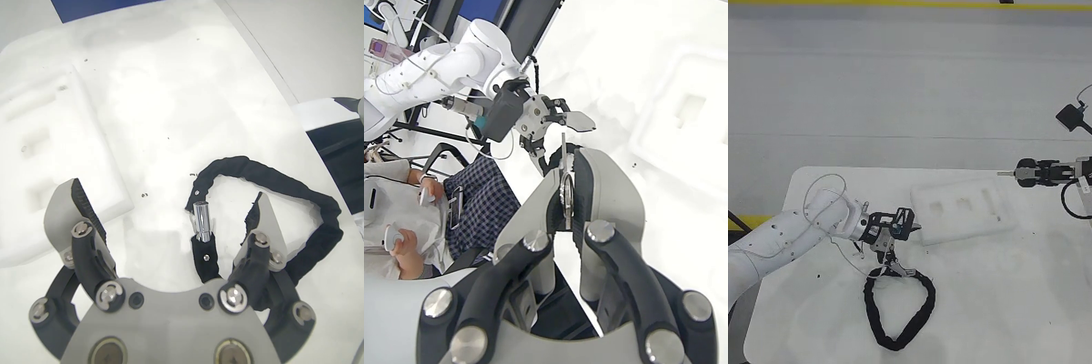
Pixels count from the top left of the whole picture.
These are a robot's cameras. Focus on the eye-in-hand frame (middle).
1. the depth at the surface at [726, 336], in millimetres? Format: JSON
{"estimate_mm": 345}
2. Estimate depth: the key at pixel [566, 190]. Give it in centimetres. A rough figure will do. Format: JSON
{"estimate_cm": 11}
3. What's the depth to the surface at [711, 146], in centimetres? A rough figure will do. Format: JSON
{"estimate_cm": 35}
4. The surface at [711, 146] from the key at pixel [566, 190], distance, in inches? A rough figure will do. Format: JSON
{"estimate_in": 14}
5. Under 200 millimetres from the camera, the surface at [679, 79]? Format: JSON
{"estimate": false}
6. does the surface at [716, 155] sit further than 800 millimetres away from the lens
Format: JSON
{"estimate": false}
